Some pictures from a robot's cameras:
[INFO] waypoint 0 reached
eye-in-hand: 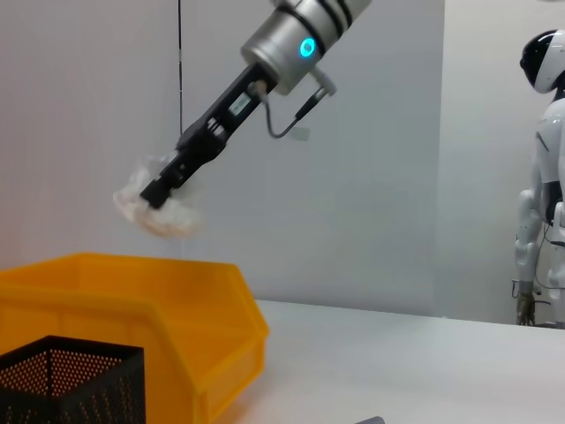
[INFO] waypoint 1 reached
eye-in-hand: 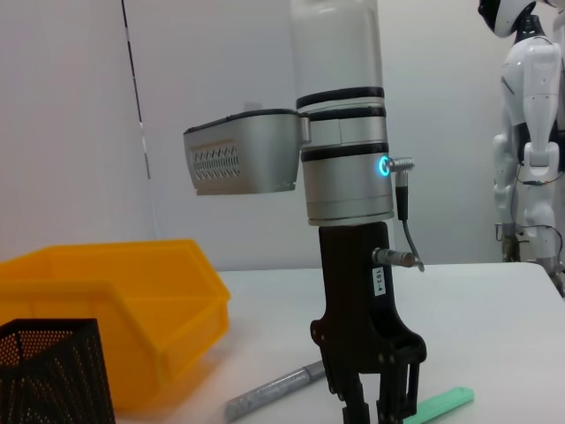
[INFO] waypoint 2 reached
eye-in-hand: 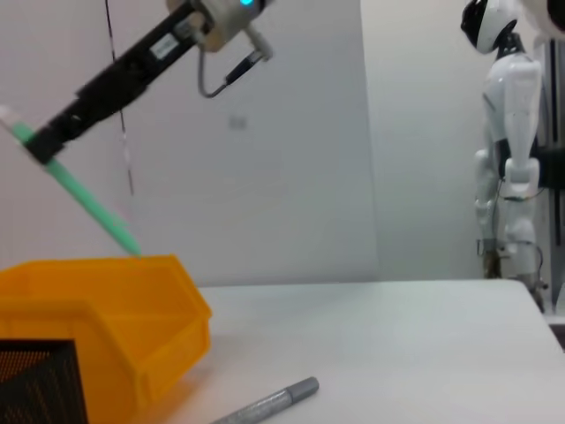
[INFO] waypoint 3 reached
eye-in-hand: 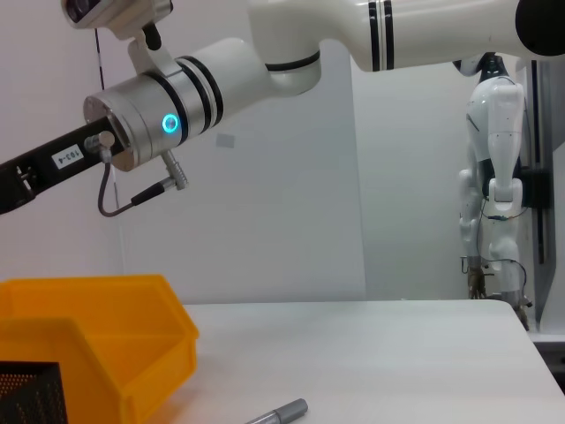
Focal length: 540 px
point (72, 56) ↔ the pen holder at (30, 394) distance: 61.1 cm
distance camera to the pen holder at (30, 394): 31.3 cm
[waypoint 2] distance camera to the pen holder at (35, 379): 31.2 cm
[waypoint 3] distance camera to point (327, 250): 81.8 cm
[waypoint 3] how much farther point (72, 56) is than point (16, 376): 44.6 cm
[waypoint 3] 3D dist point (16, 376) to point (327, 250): 53.0 cm
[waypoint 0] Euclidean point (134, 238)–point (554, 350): 54.3 cm
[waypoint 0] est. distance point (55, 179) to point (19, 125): 7.3 cm
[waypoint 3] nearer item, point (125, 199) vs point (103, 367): Point (103, 367)
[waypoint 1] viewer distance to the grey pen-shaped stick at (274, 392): 43.9 cm
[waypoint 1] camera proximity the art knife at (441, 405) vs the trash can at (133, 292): The art knife
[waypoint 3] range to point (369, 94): 241.1 cm
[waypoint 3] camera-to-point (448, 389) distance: 49.3 cm
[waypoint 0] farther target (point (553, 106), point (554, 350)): Point (553, 106)
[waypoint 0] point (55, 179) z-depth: 59.7 cm
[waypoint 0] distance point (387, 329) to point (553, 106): 147.0 cm
